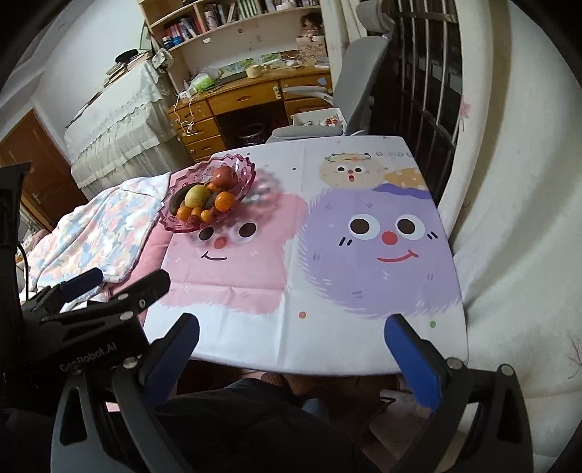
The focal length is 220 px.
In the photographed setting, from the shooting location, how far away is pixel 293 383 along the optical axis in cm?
88.6

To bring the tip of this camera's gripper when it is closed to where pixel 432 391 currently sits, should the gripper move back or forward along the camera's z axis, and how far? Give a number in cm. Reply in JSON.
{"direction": "back", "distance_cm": 6.6}

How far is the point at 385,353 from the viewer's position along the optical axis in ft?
1.02

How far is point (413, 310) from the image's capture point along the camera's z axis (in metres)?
0.34

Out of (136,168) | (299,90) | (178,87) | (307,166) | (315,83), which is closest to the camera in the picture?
(307,166)

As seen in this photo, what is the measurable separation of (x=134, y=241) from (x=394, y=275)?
93.1 cm

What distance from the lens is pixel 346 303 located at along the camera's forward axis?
36.9cm

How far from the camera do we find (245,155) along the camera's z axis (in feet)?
2.23

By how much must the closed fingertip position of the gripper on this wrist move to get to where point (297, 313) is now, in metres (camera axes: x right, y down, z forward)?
(0.007, 0.073, 0.248)

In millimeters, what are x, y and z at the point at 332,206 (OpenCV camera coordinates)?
(90, -99, 488)

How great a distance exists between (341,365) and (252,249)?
0.29m

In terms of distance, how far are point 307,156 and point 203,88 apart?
126.0 centimetres

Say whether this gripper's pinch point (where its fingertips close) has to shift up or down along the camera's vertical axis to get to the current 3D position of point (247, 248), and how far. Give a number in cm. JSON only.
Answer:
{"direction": "up", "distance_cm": 4.1}

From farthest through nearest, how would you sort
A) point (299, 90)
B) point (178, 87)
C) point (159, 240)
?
point (178, 87)
point (299, 90)
point (159, 240)

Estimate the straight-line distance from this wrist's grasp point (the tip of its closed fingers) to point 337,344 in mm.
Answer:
248

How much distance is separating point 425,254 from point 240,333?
0.38 meters

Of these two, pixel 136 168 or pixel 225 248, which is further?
pixel 136 168

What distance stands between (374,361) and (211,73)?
2.05m

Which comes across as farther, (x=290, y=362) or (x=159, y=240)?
(x=159, y=240)

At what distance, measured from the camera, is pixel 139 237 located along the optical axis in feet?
2.51

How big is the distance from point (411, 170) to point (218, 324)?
0.59 meters

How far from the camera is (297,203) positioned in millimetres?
513

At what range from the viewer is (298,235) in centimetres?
46.4

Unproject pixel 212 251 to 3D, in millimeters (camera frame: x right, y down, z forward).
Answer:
(-182, 1, 489)

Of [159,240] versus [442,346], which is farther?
[159,240]

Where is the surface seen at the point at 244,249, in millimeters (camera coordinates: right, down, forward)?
(-102, -3, 473)

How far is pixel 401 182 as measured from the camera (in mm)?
490
